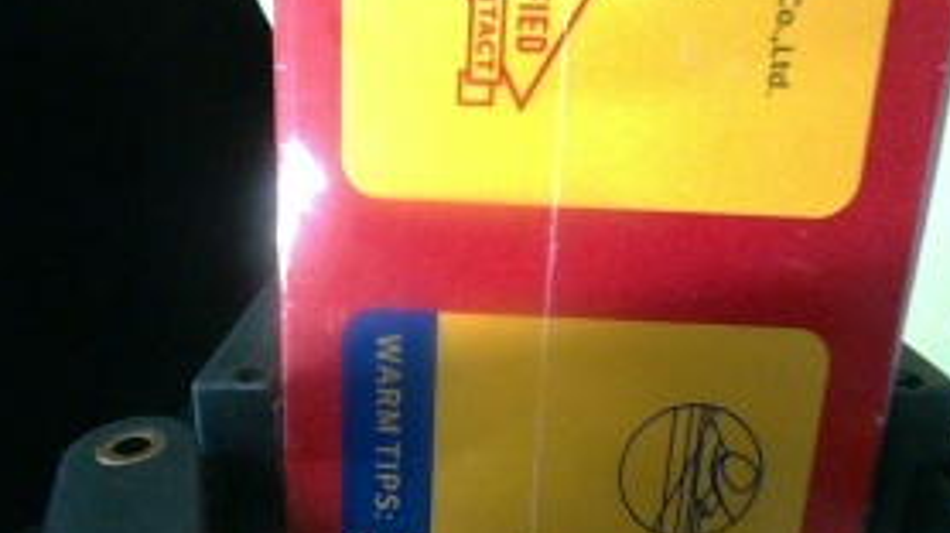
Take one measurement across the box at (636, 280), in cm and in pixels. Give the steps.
True size ≈ 5.4 cm
Endpoints: (281, 280), (907, 280)
Size in the image = 907 - 281 = 626 px
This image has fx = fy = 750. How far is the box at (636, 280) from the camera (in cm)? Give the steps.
Distance = focal length · true size / size in the image = 750 · 5.4 / 626 = 6.5 cm
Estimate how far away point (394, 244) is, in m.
0.06
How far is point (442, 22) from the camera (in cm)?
5.8
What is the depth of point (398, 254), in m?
0.06
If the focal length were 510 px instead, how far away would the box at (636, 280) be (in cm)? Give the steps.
Distance = focal length · true size / size in the image = 510 · 5.4 / 626 = 4.4 cm
